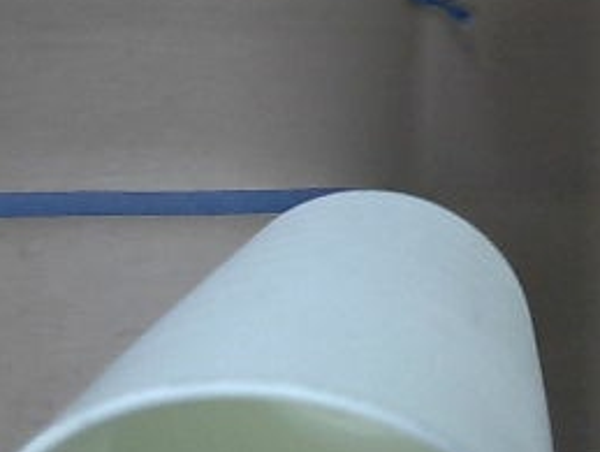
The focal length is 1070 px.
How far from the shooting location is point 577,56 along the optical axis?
1.401ft

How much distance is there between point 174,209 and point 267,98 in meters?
0.06

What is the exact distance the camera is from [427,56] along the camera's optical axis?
0.43 metres

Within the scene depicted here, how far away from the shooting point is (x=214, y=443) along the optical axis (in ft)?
0.57

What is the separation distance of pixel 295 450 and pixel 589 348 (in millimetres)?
300

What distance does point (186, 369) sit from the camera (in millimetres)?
118

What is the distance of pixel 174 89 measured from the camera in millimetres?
447

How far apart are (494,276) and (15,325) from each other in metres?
0.34

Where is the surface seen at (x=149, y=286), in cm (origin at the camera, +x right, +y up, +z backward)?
(-6.1, -2.4, -46.6)

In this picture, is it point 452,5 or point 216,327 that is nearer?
point 216,327

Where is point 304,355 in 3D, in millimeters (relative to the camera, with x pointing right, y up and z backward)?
(1, -14, -119)

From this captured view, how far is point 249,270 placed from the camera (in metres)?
0.15

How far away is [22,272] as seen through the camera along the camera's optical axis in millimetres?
470

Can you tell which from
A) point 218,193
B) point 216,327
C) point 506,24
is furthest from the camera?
point 218,193

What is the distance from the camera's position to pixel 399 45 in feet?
1.42

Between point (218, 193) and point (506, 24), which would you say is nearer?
point (506, 24)

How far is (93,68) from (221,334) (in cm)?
34.1

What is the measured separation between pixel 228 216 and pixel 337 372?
342 millimetres

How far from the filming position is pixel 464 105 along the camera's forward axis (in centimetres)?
43.6

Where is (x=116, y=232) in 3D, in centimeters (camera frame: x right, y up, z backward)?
(-7.4, -0.2, -46.3)

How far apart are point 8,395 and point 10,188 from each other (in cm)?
8.8

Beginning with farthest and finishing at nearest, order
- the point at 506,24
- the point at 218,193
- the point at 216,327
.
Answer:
1. the point at 218,193
2. the point at 506,24
3. the point at 216,327
